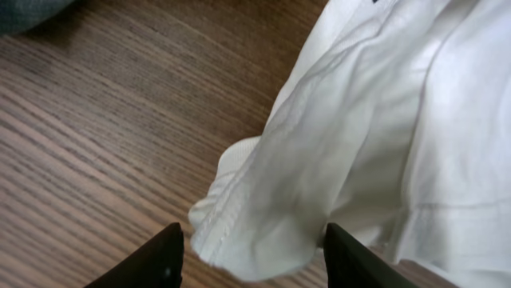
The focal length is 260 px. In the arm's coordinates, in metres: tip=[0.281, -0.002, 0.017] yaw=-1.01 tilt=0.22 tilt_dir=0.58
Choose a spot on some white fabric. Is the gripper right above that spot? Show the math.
White fabric: pixel (378, 156)
Where the gripper would land: (253, 219)
Offset right in the image ≈ 0.055 m
Offset up in the image ≈ 0.023 m
Image right, in the arm's axes = (cos(yaw), sin(yaw)) = (cos(-1.01), sin(-1.01)) = (0.532, -0.847)
Image up, in the arm's axes = (-sin(yaw), cos(yaw)) = (0.847, 0.532)
Move = offset right × image right + offset up × image up = 0.055 × (0.532, -0.847) + 0.023 × (0.847, 0.532) = (0.049, -0.034) m
Goal = tip + move = (0.281, -0.002) + (0.049, -0.034) = (0.330, -0.036) m
Length of the move = √(0.049² + (-0.034)²) = 0.060 m
Lined up (within 0.02 m)? 0.060 ≥ 0.02, so no
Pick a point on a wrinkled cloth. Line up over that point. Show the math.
Wrinkled cloth: pixel (24, 13)
Where the gripper would land: (253, 219)
Offset right in the image ≈ -0.079 m
Offset up in the image ≈ 0.077 m
Image right, in the arm's axes = (cos(yaw), sin(yaw)) = (cos(-1.01), sin(-1.01)) = (0.532, -0.847)
Image up, in the arm's axes = (-sin(yaw), cos(yaw)) = (0.847, 0.532)
Move = offset right × image right + offset up × image up = -0.079 × (0.532, -0.847) + 0.077 × (0.847, 0.532) = (0.023, 0.108) m
Goal = tip + move = (0.281, -0.002) + (0.023, 0.108) = (0.304, 0.106) m
Length of the move = √(0.023² + 0.108²) = 0.110 m
Lined up already (within 0.02 m)? 0.110 ≥ 0.02, so no
